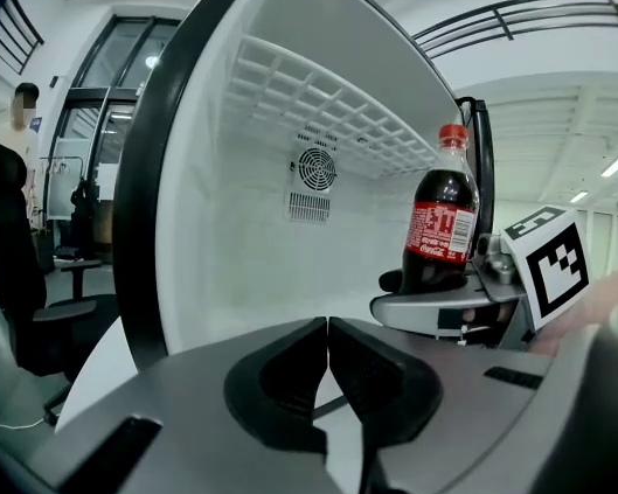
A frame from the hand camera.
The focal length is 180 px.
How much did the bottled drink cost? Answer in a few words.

Can't tell from the photo.

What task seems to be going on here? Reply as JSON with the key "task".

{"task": "moving a bottle of drink into or out of an open white compartment that looks like a small fridge"}

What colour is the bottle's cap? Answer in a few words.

Red.

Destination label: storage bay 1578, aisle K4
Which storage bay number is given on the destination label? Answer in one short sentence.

The storage bay number is 1578.

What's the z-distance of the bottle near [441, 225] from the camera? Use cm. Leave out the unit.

11.2

